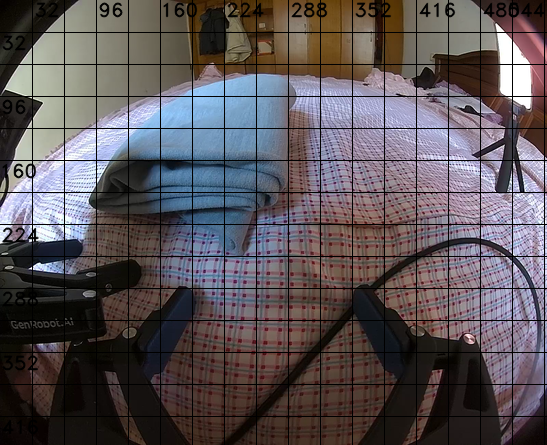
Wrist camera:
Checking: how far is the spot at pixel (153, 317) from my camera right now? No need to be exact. 70 millimetres
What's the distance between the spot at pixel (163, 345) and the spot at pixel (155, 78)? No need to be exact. 3067 millimetres
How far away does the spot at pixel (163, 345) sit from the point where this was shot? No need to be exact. 64 millimetres
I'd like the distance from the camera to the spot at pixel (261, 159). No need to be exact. 96 millimetres
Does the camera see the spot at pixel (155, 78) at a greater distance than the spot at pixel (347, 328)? Yes
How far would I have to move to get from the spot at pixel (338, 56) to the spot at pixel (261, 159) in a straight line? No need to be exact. 2760 millimetres
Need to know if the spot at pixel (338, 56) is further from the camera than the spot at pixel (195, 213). Yes
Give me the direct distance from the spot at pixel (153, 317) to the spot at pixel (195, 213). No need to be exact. 68 millimetres
